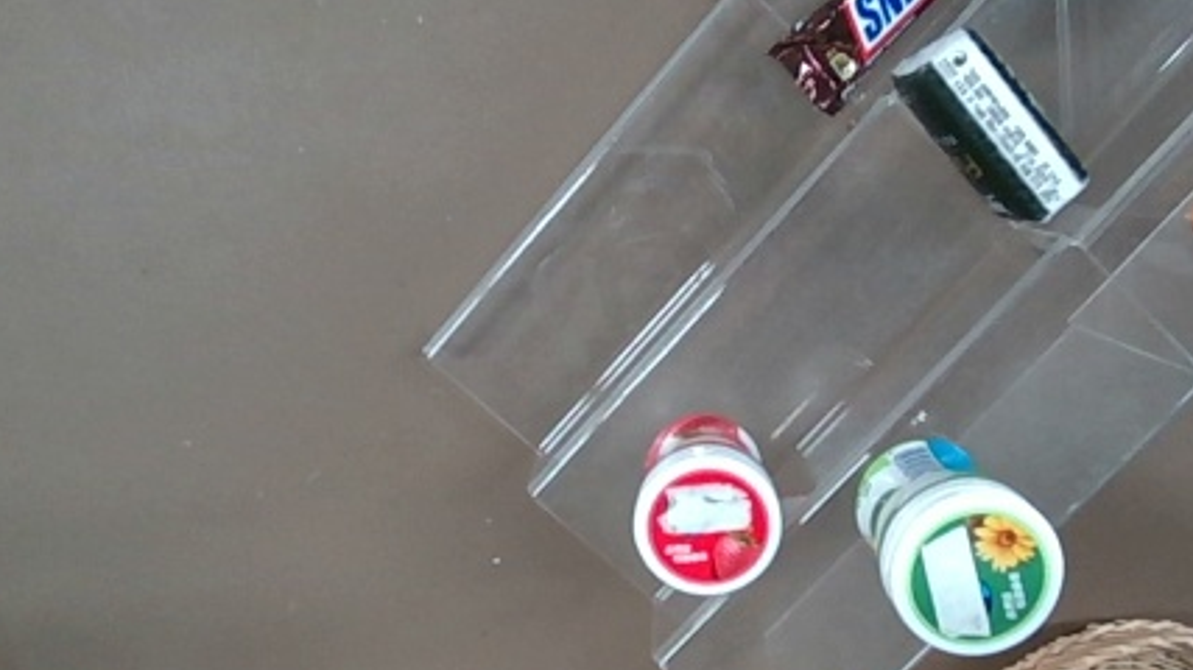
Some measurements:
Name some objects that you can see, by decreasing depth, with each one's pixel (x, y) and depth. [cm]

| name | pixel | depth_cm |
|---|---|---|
| white plastic jar | [708, 520] | 39.4 |
| white plastic jar | [968, 565] | 33.4 |

